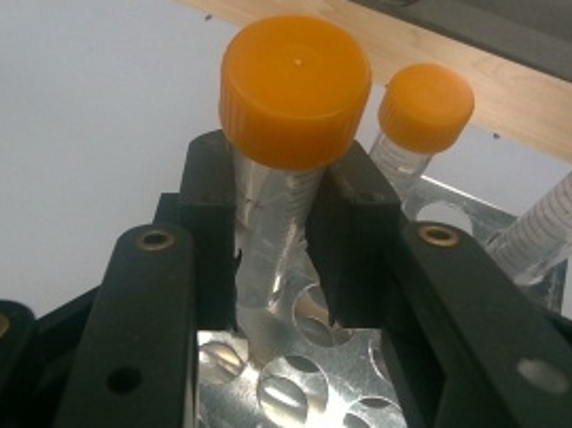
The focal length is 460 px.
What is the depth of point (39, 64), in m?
0.290
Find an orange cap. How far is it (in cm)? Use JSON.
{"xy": [295, 62], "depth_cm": 5.5}
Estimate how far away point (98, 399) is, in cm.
4.7
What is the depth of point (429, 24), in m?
1.465
